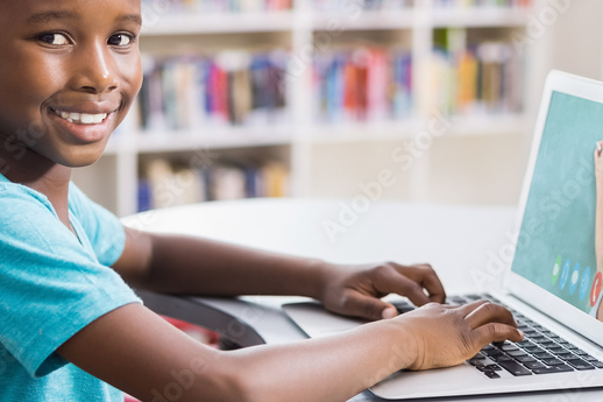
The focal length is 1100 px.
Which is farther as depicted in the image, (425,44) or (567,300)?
(425,44)

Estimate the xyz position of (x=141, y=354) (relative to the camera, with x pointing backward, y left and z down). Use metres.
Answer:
(-0.84, 0.12, 0.12)

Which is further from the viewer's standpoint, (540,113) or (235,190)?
(235,190)

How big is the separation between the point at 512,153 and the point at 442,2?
625mm

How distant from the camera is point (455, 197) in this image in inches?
156

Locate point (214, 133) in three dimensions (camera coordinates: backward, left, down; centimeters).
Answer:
(-334, 26, -21)

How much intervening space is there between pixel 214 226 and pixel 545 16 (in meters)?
2.37

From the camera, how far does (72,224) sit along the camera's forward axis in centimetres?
111

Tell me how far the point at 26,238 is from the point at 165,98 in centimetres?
246

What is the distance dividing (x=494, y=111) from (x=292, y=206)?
7.00 ft

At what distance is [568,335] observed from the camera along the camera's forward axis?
3.69 feet

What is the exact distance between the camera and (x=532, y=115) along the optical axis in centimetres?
370

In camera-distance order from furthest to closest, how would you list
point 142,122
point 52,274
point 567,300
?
1. point 142,122
2. point 567,300
3. point 52,274

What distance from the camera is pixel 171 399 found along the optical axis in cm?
84

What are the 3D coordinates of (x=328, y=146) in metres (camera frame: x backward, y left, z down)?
(-3.78, -0.09, -0.19)

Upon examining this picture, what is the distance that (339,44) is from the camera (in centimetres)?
363

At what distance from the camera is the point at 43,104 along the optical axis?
95 centimetres

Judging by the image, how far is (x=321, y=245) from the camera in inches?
59.7

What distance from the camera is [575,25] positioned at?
3.60 m

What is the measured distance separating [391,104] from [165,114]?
0.75 m

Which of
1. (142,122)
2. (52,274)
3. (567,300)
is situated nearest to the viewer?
(52,274)

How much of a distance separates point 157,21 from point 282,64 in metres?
0.43

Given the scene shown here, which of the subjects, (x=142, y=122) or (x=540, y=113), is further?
(x=142, y=122)
